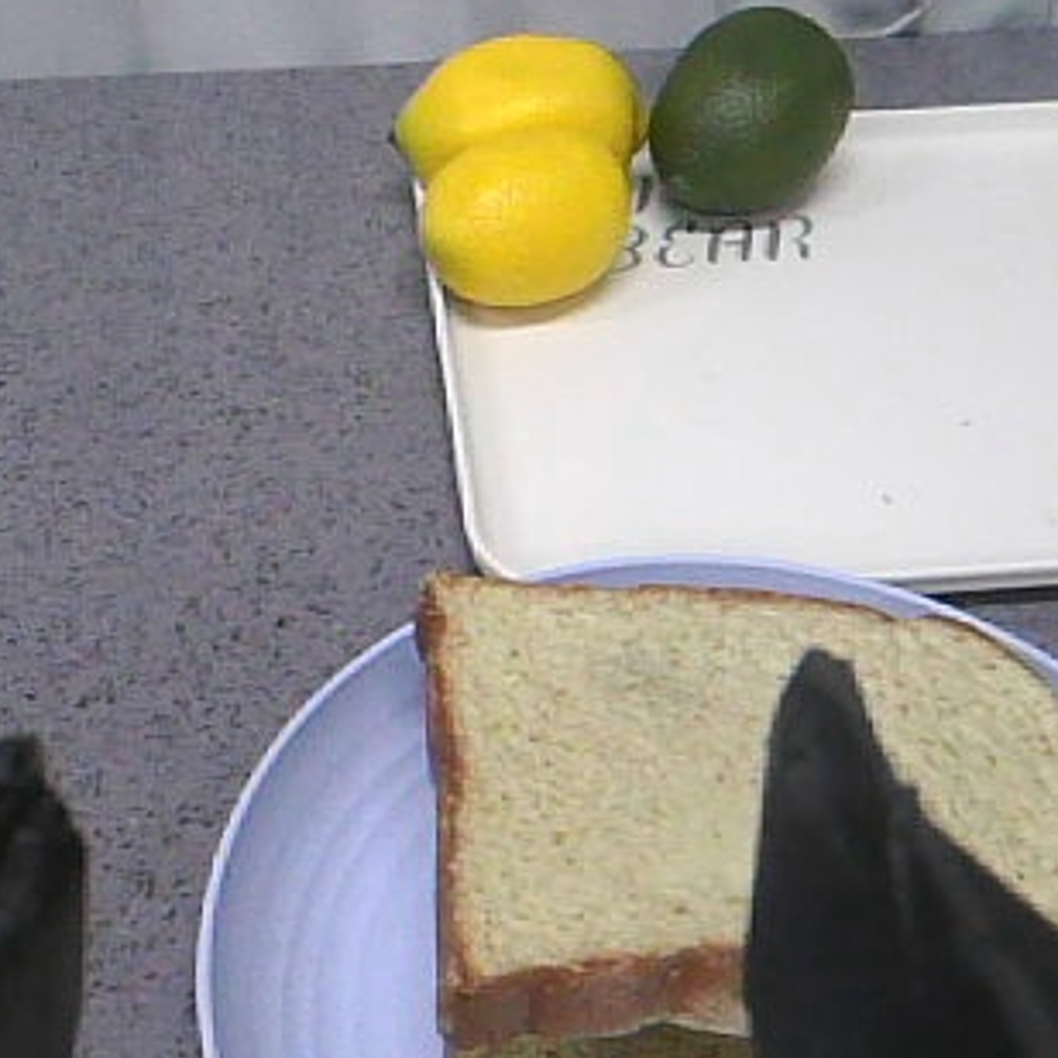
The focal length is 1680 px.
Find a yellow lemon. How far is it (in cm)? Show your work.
Position in the image: (527, 218)
Endpoints: (424, 216), (630, 216)
Apparent span = 630 - 424 = 206 px
Physical span ~ 6.8 cm
Distance = focal length * physical span / apparent span = 1680 * 6.8 / 206 = 55.5 cm
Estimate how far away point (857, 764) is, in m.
0.106
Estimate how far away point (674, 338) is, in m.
0.561
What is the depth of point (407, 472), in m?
0.510
